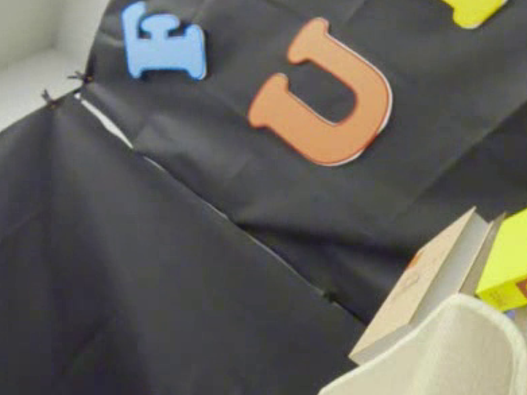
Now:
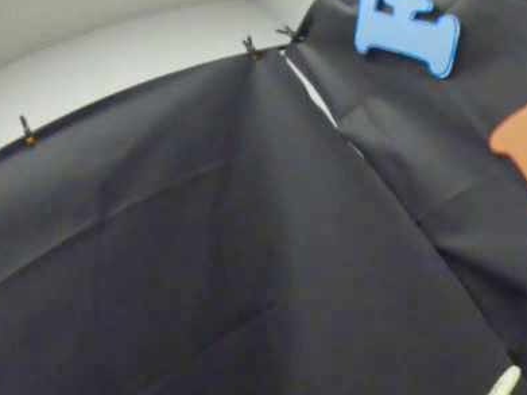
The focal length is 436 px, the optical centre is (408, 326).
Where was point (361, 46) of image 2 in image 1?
[135, 72]
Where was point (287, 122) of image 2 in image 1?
[89, 154]
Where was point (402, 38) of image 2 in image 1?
[162, 56]
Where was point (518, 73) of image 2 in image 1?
[256, 55]
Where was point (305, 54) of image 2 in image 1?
[95, 91]
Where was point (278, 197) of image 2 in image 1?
[94, 221]
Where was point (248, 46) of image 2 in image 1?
[47, 98]
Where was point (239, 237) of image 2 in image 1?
[71, 264]
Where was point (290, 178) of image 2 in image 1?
[100, 202]
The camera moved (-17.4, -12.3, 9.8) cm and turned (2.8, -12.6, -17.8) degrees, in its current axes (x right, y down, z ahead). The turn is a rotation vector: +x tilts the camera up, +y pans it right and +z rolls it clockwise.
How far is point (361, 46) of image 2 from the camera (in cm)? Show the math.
In image 1: (135, 72)
Lens distortion: too large to triangulate
Depth ≈ 87.7 cm
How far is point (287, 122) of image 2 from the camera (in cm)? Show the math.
In image 1: (89, 154)
Lens distortion: too large to triangulate
Depth ≈ 97.4 cm
